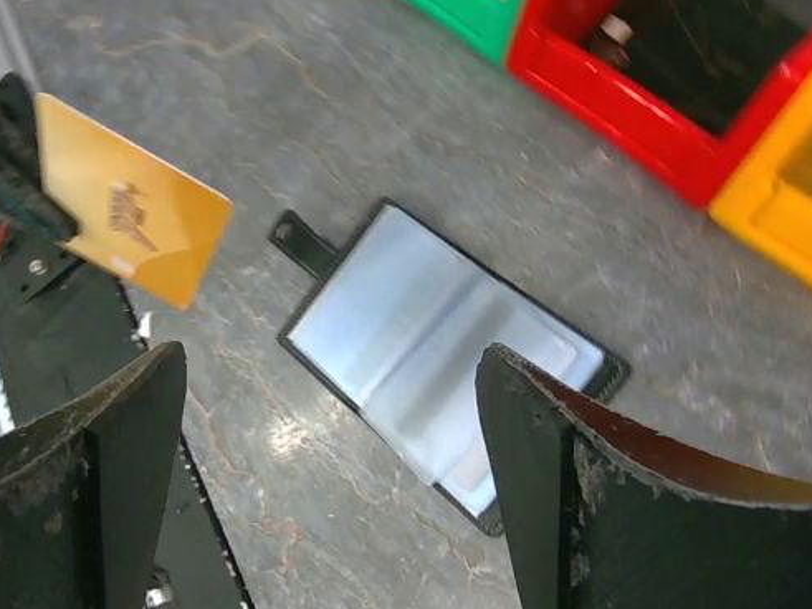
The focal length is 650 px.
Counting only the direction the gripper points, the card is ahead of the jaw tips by 4.9 centimetres.
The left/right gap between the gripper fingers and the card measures 5.0 centimetres left.
